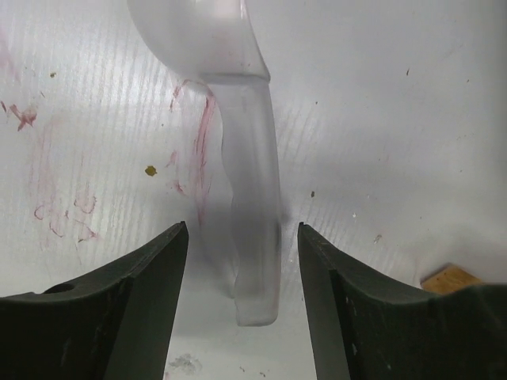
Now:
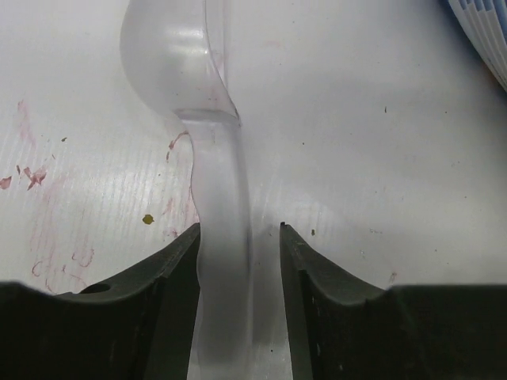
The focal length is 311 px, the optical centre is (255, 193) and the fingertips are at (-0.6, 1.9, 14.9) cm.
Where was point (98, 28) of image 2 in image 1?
out of view
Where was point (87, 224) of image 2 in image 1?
[87, 171]
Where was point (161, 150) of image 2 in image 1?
[164, 97]
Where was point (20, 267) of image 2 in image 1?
[20, 210]
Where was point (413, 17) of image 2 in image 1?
out of view
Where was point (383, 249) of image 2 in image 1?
[374, 214]
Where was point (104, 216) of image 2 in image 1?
[104, 164]
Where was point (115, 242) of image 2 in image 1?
[117, 191]
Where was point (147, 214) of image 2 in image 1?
[150, 165]
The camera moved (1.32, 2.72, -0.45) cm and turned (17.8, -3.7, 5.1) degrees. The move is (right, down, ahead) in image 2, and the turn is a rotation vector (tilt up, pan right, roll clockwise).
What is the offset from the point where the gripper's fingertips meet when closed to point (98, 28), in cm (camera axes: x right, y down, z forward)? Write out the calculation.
Same point in image 1: out of view, so can't triangulate
Estimated depth ≈ 16.3 cm
Right of the camera ≈ -8.3 cm
Down from the camera ≈ -8.8 cm
From the fingertips = (right, down, depth) − fingertips = (-8.3, -8.8, 16.3) − (-0.6, 1.9, 14.9) = (-7.7, -10.7, 1.4) cm
Would closing now pinch that exact spot? no
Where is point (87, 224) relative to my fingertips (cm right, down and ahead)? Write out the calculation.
Same point in image 1: (87, 171)
Lens distortion: small
Without the rotation = (87, 171) rotated by (-17.8, 3.7, -5.1) degrees = (110, 283)
Shift in y = 283 − 224 = 59 px
Pixels from centre = 283 − 193 = 90 px
Depth = (focal length × move down − pixels from centre × move ahead) / shift = (311 × 2.72 − 90 × (-0.45)) / 59 = (845.92 − (-40.5)) / 59 = 886.42 / 59 = 15.0 cm
Right of the camera = (x − centre x) × depth / focal length = (87 − 255) × 15.0 / 311 = -8.1 cm
Down from the camera = (y − centre y) × depth / focal length = (224 − 193) × 15.0 / 311 = 1.5 cm
From the fingertips = (right, down, depth) − fingertips = (-8.1, 1.5, 15.0) − (-0.6, 1.9, 14.9) = (-7.5, -0.4, 0.1) cm
Would closing now pinch that exact spot? no
